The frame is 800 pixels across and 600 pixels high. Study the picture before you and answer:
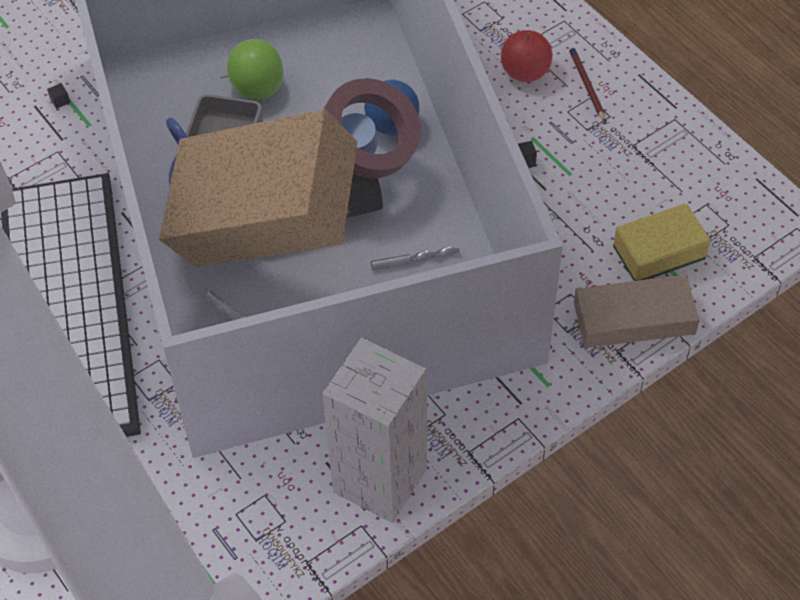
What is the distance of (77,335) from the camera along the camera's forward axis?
1.71 metres

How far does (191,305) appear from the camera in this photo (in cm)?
174.9

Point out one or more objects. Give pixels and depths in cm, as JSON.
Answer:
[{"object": "pen", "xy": [587, 83], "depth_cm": 191.8}]

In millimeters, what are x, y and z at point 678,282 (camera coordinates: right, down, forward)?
(310, -19, 1724)

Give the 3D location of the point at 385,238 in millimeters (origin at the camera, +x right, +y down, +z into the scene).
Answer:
(-17, -71, 1797)

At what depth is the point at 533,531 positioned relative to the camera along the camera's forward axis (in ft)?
8.12

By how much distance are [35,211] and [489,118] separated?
1.822ft

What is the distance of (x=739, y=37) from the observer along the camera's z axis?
3.06 metres

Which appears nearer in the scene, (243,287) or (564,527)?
(243,287)

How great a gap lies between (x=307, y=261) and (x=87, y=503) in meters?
0.87

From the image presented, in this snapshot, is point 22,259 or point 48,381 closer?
point 48,381

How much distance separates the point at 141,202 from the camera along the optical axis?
6.010ft

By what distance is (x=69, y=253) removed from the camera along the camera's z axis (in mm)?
1774

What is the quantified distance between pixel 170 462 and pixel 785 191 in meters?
0.79

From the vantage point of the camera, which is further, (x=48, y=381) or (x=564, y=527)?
(x=564, y=527)

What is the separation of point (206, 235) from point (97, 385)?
0.21 meters

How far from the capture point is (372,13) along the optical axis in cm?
199.8

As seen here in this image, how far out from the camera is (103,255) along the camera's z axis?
5.814 ft
